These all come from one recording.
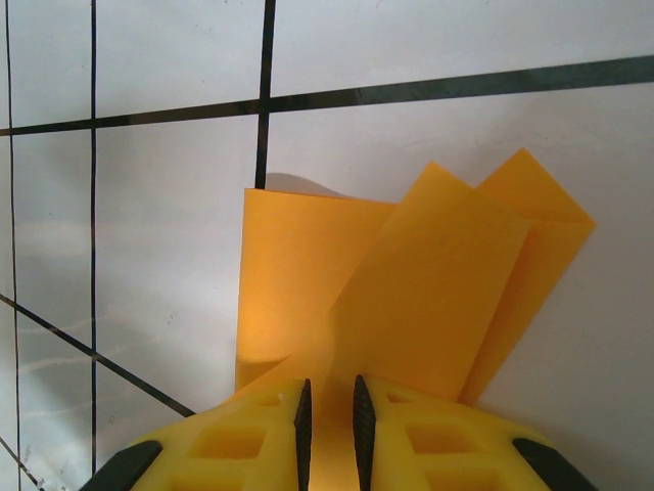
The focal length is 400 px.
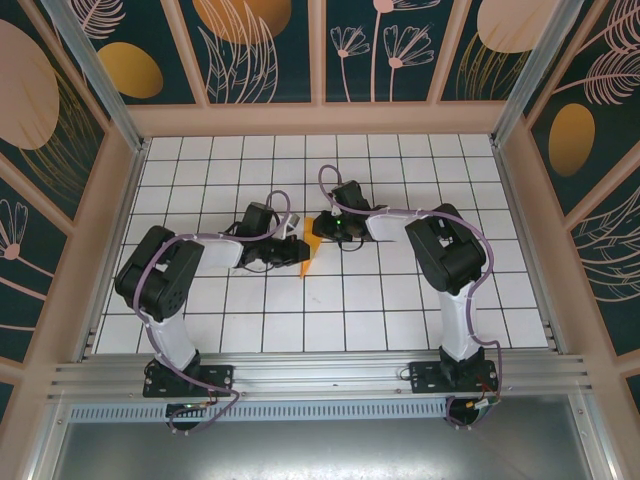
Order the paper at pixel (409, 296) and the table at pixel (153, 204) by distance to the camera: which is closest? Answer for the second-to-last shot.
the paper
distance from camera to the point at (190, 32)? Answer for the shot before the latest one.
0.124 m
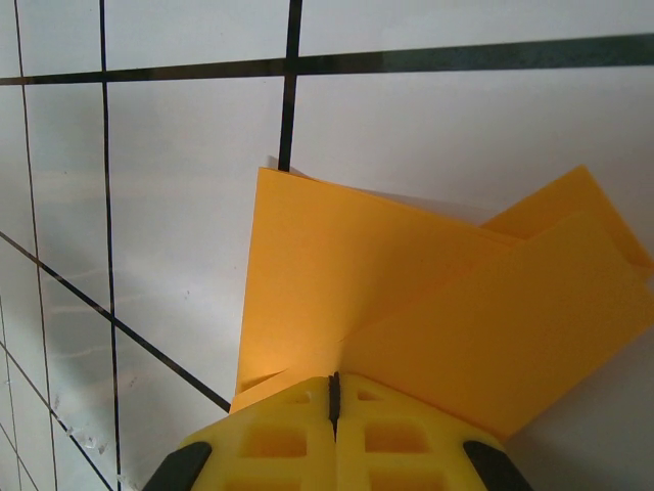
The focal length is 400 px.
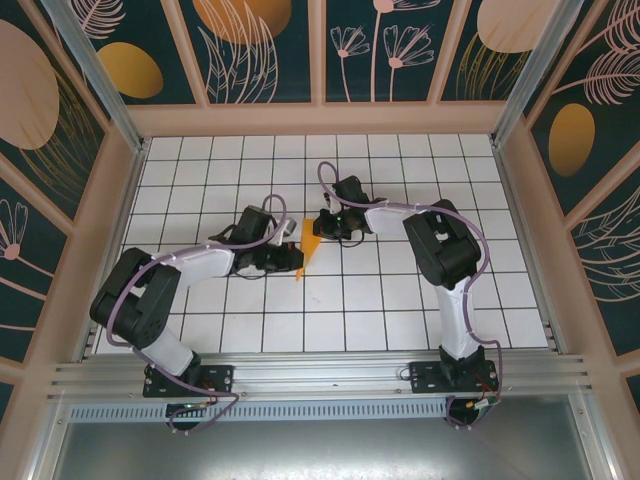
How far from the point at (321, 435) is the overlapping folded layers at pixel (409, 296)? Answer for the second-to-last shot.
0.030 m
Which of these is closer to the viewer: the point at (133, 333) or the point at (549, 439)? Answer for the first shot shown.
the point at (549, 439)
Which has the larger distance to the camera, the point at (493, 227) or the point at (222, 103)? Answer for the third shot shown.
the point at (222, 103)
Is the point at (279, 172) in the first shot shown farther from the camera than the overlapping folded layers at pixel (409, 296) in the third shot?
yes
